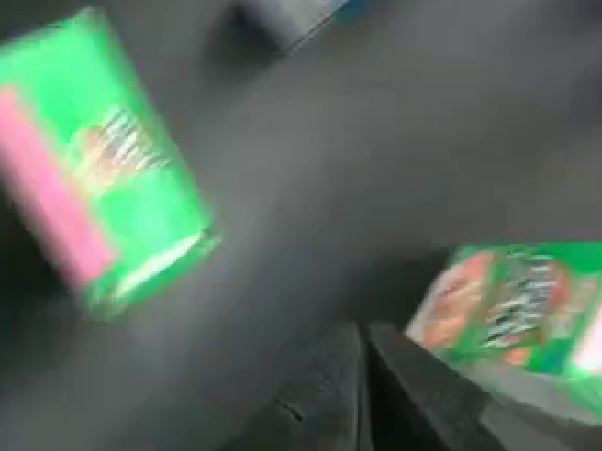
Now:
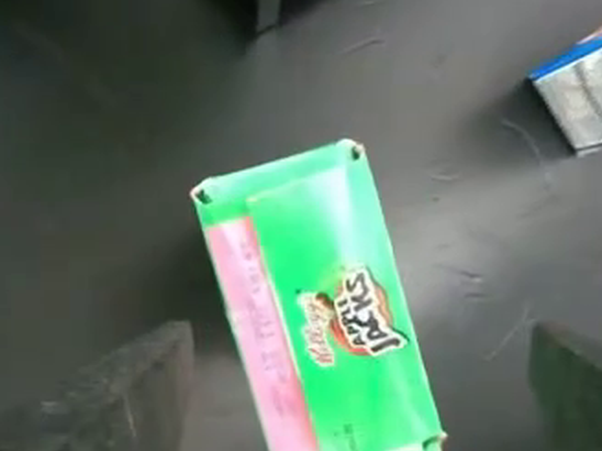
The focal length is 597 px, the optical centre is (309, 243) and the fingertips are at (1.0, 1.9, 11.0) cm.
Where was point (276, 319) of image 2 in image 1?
[58, 157]
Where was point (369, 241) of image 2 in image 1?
[122, 89]
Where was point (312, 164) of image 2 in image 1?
[57, 34]
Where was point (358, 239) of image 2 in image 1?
[112, 86]
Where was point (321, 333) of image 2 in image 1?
[98, 160]
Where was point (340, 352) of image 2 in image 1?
[117, 173]
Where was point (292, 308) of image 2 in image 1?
[71, 148]
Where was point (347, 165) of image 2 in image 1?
[86, 31]
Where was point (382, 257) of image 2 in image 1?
[136, 99]
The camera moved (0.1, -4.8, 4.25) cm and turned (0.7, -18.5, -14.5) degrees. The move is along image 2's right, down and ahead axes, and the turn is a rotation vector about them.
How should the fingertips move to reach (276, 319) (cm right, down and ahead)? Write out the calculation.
Same point in image 1: (58, 157)
Lens distortion: small
Corrected for the turn = (58, 157) rotated by (-0.7, 18.5, 14.5) degrees = (288, 138)
Disparity in y = 138 - 319 = -181 px
Pixels from centre = 138 - 243 = -105 px
Depth = (focal length * move down - pixels from centre * move ahead) / disparity = (597 * (-4.8) - (-105) * 4.25) / (-181) = (-2865.6 - (-446.25)) / (-181) = -2419.35 / (-181) = 13.4 cm
Right of the camera = (x - centre x) * depth / focal length = (276 - 309) * 13.4 / 597 = -0.7 cm
Down from the camera = (y - centre y) * depth / focal length = (319 - 243) * 13.4 / 597 = 1.7 cm
From the fingertips = (right, down, depth) - fingertips = (-0.7, 1.7, 13.4) - (1.0, 1.9, 11.0) = (-1.7, -0.2, 2.4) cm
Between the fingers? no
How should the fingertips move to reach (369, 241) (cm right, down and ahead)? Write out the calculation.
Same point in image 1: (122, 89)
Lens distortion: small
Corrected for the turn = (122, 89) rotated by (-0.7, 18.5, 14.5) degrees = (360, 86)
Disparity in y = 86 - 241 = -155 px
Pixels from centre = 86 - 243 = -157 px
Depth = (focal length * move down - pixels from centre * move ahead) / disparity = (597 * (-4.8) - (-157) * 4.25) / (-155) = (-2865.6 - (-667.25)) / (-155) = -2198.35 / (-155) = 14.2 cm
Right of the camera = (x - centre x) * depth / focal length = (369 - 309) * 14.2 / 597 = 1.4 cm
Down from the camera = (y - centre y) * depth / focal length = (241 - 243) * 14.2 / 597 = 0.0 cm
From the fingertips = (right, down, depth) - fingertips = (1.4, 0.0, 14.2) - (1.0, 1.9, 11.0) = (0.4, -1.9, 3.2) cm
Between the fingers? no
